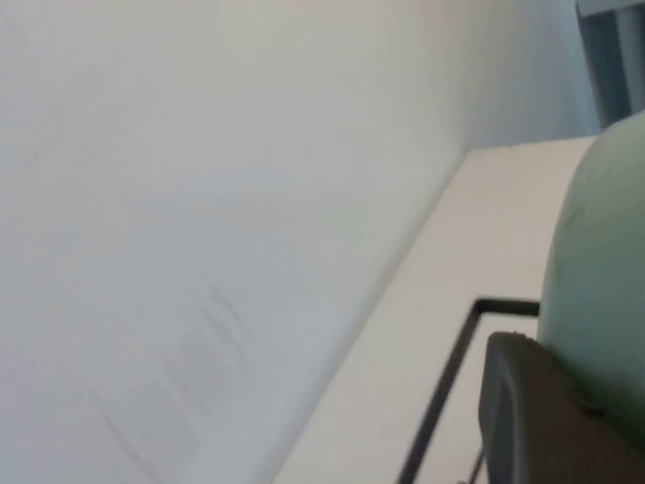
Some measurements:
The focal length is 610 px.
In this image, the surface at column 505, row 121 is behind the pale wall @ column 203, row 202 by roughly 34.6 centimeters.
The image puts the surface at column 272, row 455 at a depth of 50.0 centimeters.
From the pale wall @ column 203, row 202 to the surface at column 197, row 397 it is 14.1 centimeters.
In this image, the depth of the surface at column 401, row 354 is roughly 52.1 centimeters.
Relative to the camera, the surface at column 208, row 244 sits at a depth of 43.8 centimeters.
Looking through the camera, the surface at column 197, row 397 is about 44.3 centimeters away.
